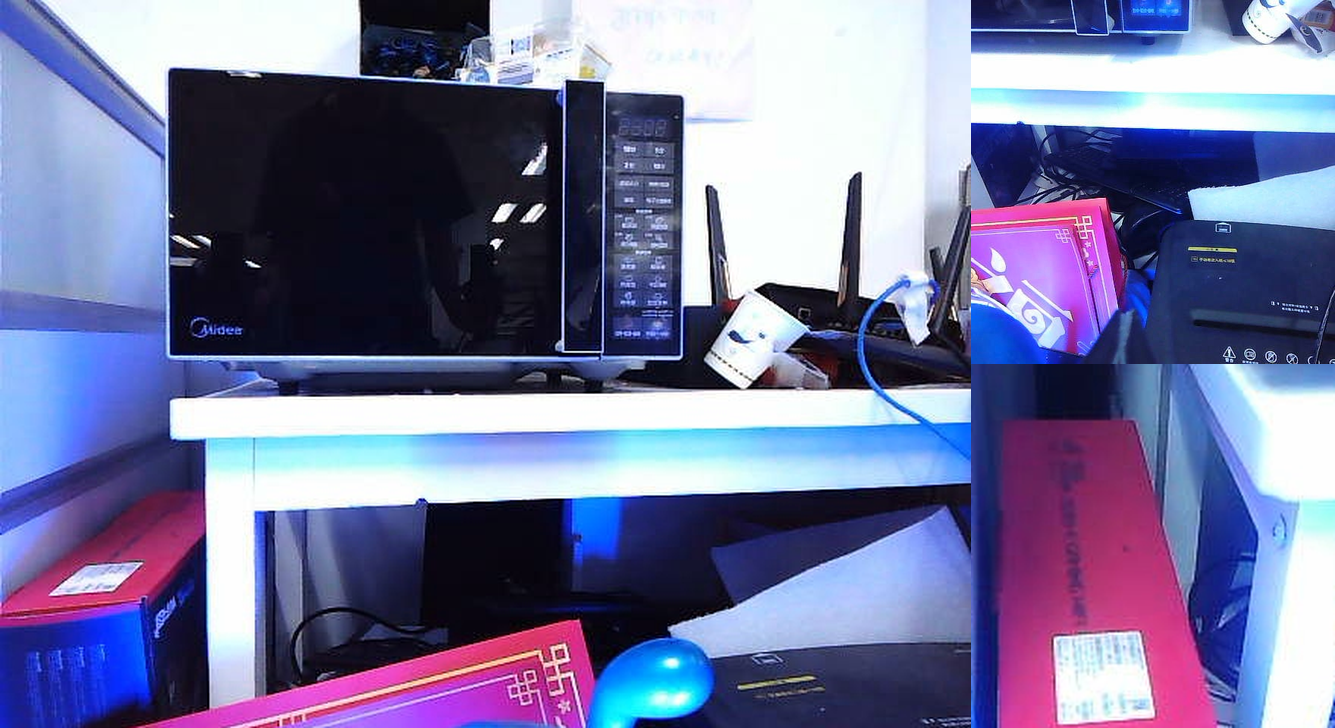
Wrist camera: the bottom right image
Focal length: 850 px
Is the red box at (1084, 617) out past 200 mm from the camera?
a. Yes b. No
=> a.
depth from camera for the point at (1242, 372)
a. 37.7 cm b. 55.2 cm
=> a.
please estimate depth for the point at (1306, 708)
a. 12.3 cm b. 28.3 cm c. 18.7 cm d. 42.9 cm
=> d.
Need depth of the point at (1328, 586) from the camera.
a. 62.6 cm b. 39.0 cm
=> b.
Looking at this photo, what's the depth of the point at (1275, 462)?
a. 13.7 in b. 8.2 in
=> a.
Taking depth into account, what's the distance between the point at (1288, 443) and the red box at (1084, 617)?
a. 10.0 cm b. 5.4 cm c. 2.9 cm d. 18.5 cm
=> d.
